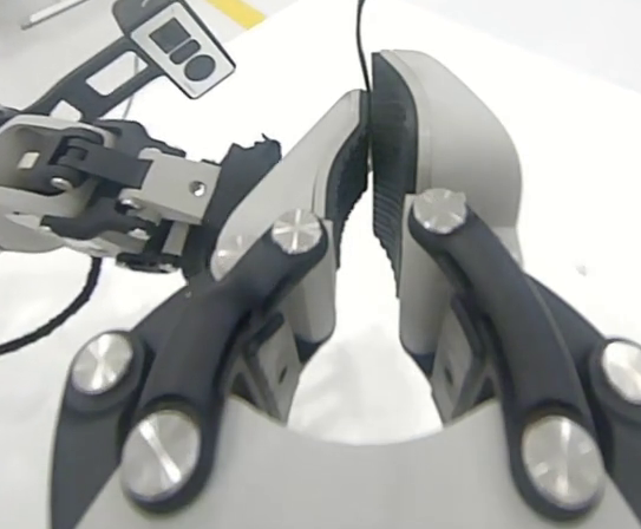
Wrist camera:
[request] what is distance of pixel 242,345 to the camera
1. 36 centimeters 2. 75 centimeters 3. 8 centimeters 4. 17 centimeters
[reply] 3
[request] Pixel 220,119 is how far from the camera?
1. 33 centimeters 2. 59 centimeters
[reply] 2
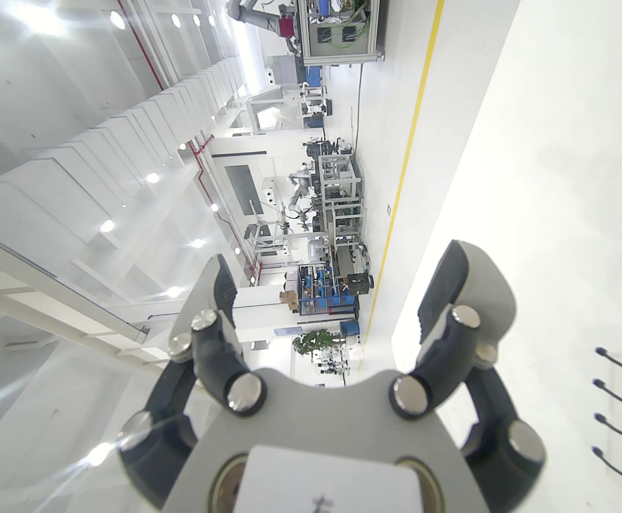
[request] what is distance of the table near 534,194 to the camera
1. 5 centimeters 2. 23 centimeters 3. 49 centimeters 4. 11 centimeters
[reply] 2
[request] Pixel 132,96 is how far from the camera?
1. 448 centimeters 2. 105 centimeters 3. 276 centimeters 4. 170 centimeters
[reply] 1
